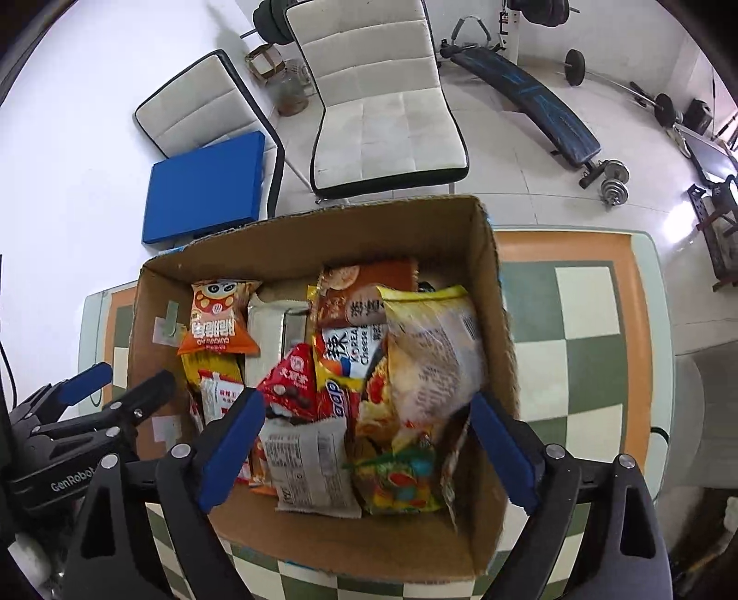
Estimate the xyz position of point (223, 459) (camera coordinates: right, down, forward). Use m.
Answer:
(-0.046, 0.047, 0.074)

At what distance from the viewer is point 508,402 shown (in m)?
0.136

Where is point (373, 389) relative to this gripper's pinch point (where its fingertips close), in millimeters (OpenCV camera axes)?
(4, 20, 78)

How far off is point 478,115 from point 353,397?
4.946ft

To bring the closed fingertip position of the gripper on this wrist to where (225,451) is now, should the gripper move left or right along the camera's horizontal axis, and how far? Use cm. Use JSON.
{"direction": "left", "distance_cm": 4.7}

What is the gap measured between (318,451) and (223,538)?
13.0 centimetres

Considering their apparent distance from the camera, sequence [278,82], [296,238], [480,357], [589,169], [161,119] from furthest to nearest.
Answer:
[278,82] > [589,169] > [161,119] > [296,238] > [480,357]

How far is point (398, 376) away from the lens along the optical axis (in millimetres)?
180

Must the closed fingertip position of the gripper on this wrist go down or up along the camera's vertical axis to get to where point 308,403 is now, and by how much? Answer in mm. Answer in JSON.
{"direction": "down", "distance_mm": 40}

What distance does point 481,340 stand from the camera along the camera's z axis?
0.591 ft

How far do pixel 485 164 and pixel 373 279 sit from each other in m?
1.118

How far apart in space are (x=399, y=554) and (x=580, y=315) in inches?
10.87

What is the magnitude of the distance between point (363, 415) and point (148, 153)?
1076mm

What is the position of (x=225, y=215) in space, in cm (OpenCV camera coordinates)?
(-38.4, -26.8, 67.4)

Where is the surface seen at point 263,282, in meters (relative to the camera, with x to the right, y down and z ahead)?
(-0.112, -0.034, 0.292)

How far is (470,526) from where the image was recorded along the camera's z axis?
0.579 ft

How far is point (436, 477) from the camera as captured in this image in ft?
0.651

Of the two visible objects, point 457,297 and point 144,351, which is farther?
point 144,351

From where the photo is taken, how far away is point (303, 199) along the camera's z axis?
3.907ft

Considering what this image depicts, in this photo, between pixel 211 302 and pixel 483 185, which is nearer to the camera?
pixel 211 302

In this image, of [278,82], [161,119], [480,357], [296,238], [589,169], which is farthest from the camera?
[278,82]

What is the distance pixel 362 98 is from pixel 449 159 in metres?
0.419

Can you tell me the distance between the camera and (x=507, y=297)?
258 millimetres

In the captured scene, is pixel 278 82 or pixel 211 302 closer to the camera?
pixel 211 302

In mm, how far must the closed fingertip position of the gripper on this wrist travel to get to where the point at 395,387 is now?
56

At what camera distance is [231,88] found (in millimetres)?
546

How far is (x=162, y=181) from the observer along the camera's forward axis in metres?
0.675
